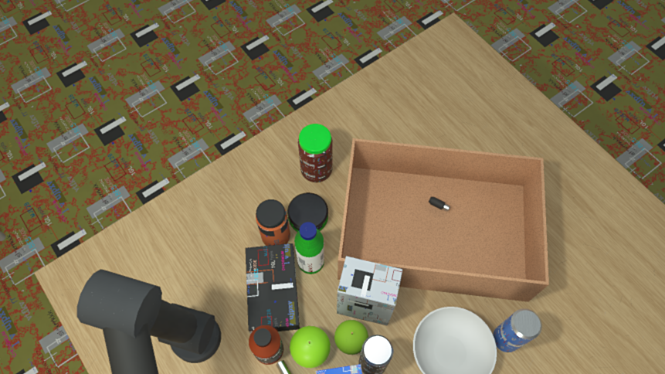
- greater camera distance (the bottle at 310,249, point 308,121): Point 308,121.
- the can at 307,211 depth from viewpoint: 1.19 m.
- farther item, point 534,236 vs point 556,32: Point 556,32.
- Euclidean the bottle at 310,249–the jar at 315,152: 0.20 m.
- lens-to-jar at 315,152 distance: 1.14 m.
